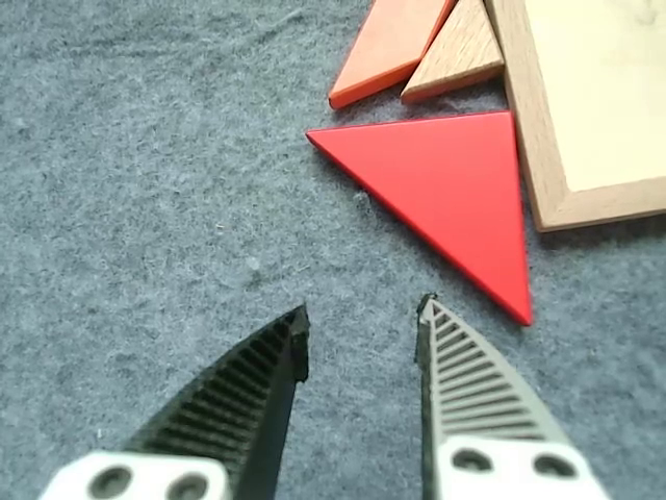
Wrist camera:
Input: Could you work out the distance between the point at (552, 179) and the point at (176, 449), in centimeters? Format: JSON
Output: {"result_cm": 12.6}
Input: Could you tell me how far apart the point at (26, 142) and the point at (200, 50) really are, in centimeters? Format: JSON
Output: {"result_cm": 8.5}
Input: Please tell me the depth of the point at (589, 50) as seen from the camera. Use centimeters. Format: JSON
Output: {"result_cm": 15.2}
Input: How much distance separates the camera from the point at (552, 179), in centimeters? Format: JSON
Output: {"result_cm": 14.4}
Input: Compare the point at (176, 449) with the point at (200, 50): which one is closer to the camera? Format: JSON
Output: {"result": "point at (176, 449)"}
